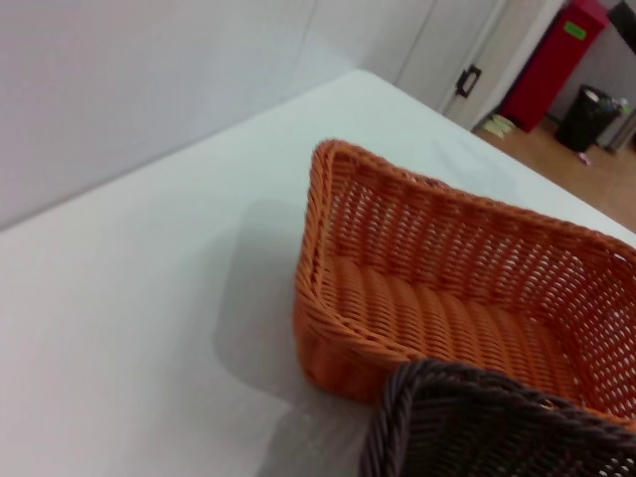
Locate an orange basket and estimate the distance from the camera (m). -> x=427, y=289, 0.496 meters
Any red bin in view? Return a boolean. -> true
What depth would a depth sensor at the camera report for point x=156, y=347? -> Point x=156, y=347 has a depth from the camera of 0.378 meters.
